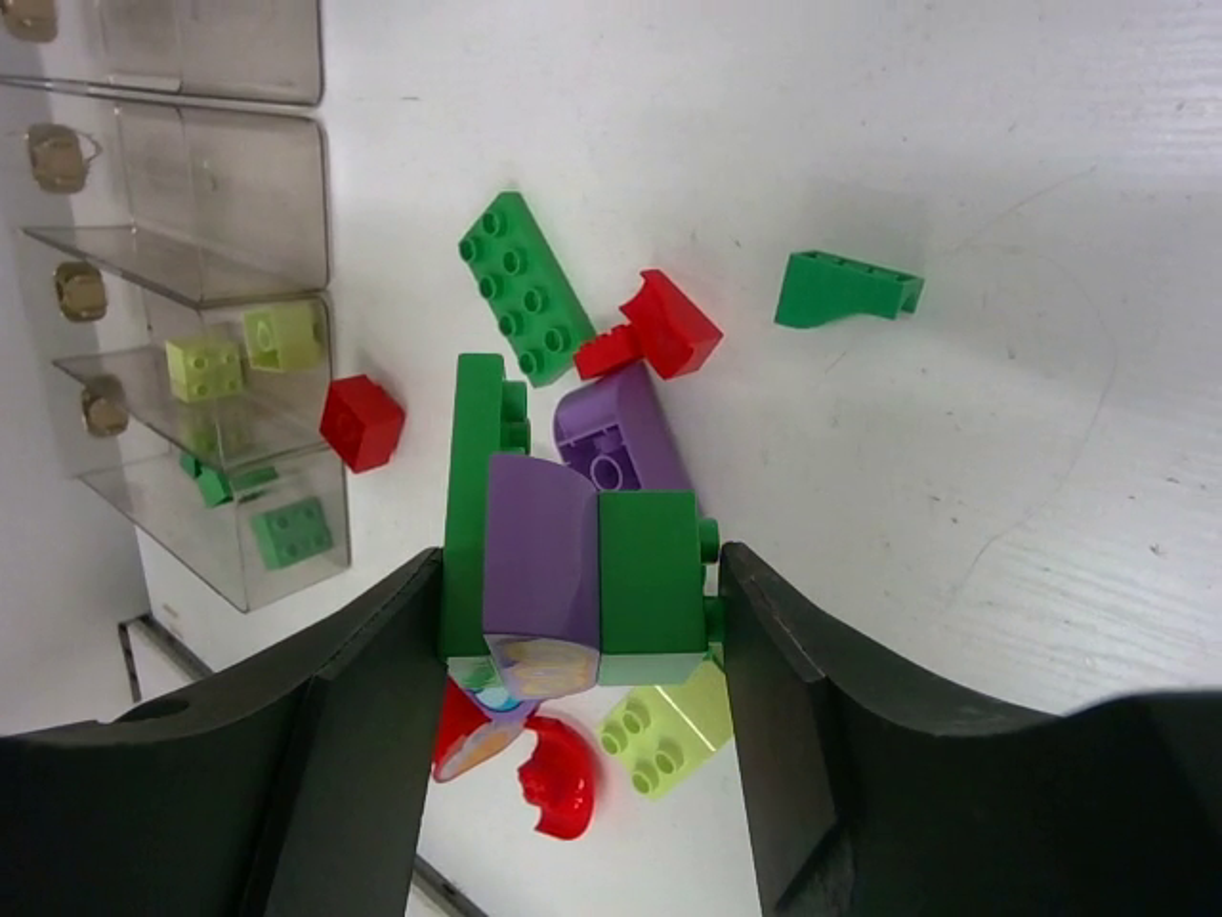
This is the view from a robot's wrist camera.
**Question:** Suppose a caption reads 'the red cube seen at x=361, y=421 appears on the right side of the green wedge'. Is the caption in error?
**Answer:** yes

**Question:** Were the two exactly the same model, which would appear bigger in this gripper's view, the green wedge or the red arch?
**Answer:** the green wedge

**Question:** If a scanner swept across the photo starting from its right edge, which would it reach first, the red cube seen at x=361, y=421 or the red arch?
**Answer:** the red arch

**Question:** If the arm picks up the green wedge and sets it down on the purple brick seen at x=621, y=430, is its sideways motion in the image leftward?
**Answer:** yes

